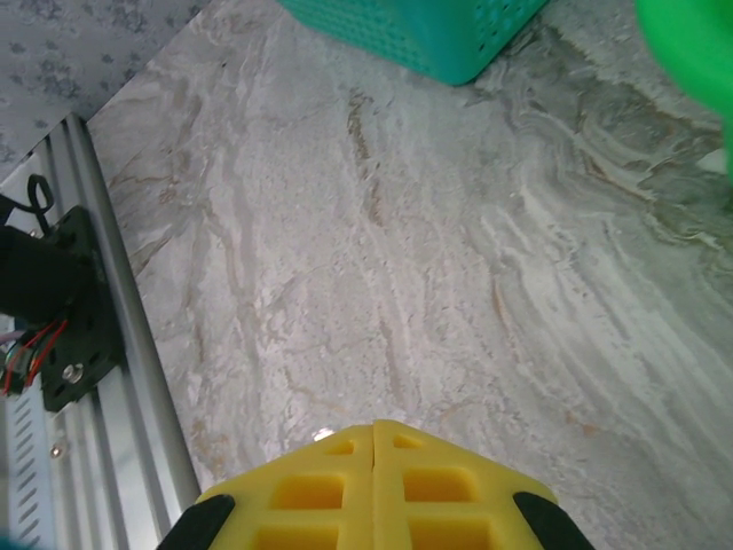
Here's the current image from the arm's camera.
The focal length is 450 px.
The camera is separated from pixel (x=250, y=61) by 40.4 cm.
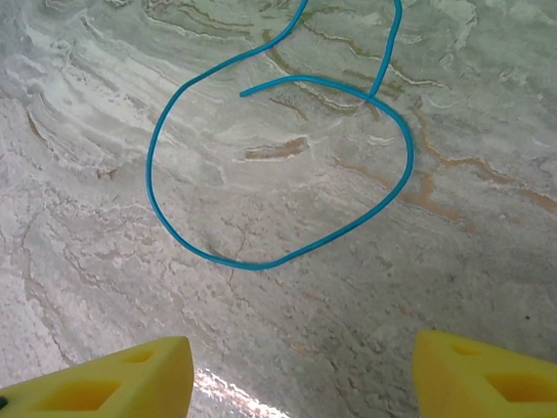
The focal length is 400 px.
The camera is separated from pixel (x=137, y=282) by 15.6 cm.
